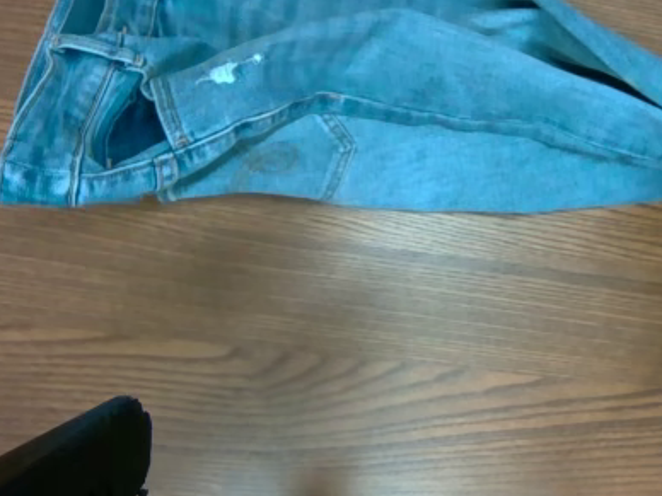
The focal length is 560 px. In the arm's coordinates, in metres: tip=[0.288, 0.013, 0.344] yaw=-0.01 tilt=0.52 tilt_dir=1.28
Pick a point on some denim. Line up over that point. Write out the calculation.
Denim: pixel (342, 63)
Spot straight below the gripper: (344, 292)
Gap right in the image ≈ -0.006 m
Gap up in the image ≈ 0.173 m
Image right, in the arm's axes = (cos(yaw), sin(yaw)) = (cos(-0.01), sin(-0.01)) = (1.000, -0.010)
Image up, in the arm's axes = (-sin(yaw), cos(yaw)) = (0.010, 1.000)
Move = gap right × image right + gap up × image up = -0.006 × (1.000, -0.010) + 0.173 × (0.010, 1.000) = (-0.004, 0.173) m
New position = tip + move = (0.288, 0.013) + (-0.004, 0.173) = (0.284, 0.186) m
Length of the move = √((-0.004)² + 0.173²) = 0.173 m
Already lined up (within 0.02 m)? 0.173 ≥ 0.02, so no
